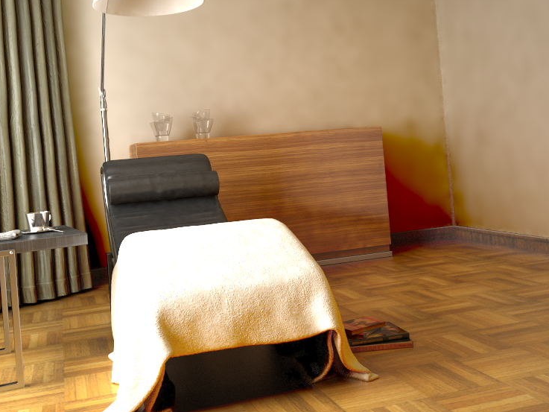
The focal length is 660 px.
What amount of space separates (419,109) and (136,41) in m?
2.21

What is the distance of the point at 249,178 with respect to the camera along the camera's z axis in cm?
423

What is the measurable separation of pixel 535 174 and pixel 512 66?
730 millimetres

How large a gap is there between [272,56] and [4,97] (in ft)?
6.25

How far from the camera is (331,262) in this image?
445cm

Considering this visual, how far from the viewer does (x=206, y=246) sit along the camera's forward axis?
7.47 ft

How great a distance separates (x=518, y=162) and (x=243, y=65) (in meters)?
1.99

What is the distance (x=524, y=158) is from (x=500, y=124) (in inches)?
12.3

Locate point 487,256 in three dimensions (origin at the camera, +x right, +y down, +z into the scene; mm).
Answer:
(1360, 319, 4302)

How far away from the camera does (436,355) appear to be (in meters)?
2.41

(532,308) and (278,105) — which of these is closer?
(532,308)

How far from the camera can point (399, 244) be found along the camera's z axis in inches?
200

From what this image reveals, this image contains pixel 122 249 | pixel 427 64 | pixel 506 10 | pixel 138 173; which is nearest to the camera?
pixel 122 249

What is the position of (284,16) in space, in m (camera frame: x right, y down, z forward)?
(0.08, -1.38, 4.72)

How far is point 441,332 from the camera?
2690 millimetres

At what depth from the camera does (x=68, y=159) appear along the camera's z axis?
4060 mm

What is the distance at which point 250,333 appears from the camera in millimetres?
2045

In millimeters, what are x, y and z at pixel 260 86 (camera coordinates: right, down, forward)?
(-101, -858, 4683)

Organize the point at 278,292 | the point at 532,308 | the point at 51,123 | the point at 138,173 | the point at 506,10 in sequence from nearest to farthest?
the point at 278,292, the point at 532,308, the point at 138,173, the point at 51,123, the point at 506,10

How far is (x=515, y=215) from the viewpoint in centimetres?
452

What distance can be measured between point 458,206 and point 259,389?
11.0ft

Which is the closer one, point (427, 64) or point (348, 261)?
point (348, 261)
